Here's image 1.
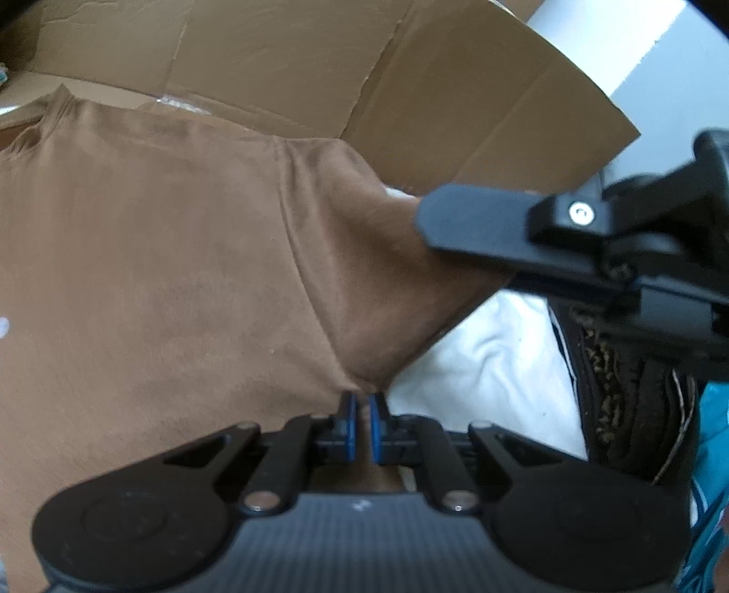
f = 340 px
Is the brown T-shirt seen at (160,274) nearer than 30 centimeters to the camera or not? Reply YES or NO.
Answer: YES
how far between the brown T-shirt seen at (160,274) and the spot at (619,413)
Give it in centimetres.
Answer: 30.9 centimeters
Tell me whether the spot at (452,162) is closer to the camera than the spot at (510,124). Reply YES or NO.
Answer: NO
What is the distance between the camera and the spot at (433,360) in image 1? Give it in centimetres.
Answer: 19.4 centimeters
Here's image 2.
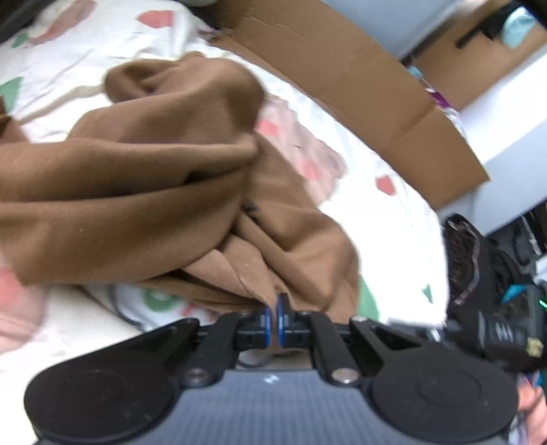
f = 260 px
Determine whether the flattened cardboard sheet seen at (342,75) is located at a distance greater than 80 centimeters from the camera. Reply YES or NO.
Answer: NO
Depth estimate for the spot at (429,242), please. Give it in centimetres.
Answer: 49.6 centimeters
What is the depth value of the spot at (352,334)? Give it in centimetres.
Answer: 8.8 centimeters
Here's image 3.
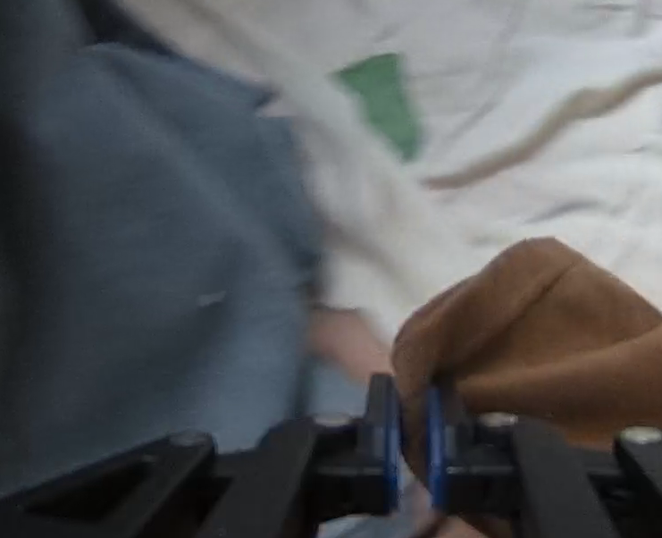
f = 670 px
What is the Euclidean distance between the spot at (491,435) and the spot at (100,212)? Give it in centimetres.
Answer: 16.4 centimeters
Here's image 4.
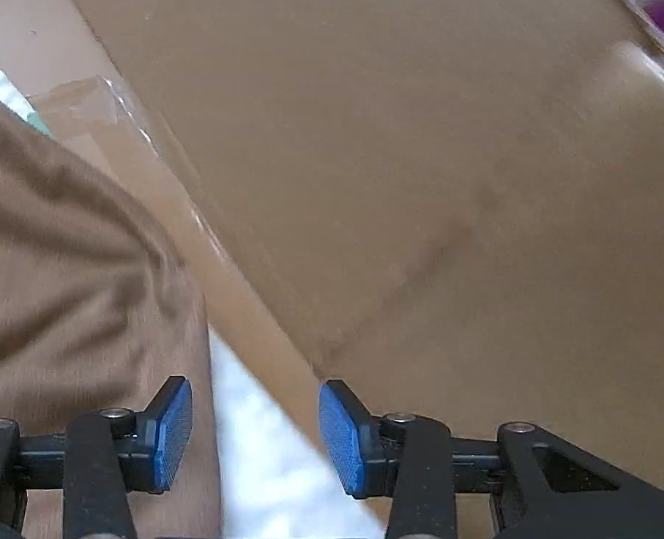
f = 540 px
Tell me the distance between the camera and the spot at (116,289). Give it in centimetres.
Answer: 22.5 centimeters
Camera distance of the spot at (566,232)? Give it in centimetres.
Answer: 13.7 centimeters
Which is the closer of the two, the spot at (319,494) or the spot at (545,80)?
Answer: the spot at (545,80)
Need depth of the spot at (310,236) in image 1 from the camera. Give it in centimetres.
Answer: 18.5 centimeters
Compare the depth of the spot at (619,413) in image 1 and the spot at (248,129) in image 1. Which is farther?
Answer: the spot at (248,129) in image 1
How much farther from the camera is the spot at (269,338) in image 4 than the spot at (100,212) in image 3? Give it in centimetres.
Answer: 4.1 centimeters
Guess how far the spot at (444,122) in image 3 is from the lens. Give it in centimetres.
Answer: 33.3 centimeters
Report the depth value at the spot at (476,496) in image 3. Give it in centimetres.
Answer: 10.0 centimeters
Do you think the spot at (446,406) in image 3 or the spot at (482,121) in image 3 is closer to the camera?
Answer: the spot at (446,406) in image 3
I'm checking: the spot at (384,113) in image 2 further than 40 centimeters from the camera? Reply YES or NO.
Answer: YES
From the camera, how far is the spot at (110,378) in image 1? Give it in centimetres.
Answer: 10.4 centimeters
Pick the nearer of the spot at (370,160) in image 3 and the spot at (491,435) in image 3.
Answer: the spot at (491,435) in image 3
